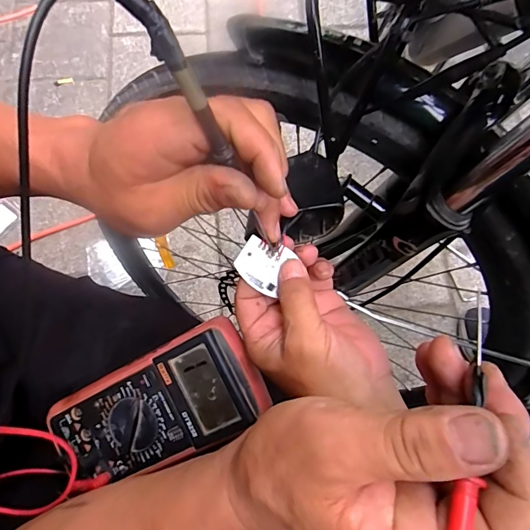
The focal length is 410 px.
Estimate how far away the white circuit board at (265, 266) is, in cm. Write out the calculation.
Edges: (233, 261), (278, 285)
True span ≈ 3.5 cm
Span in pixels = √((278 − 233)² + (285 − 261)²) = 51 px
Distance = focal length × true span / span in pixels = 410 × 3.5 / 51 = 28.1 cm
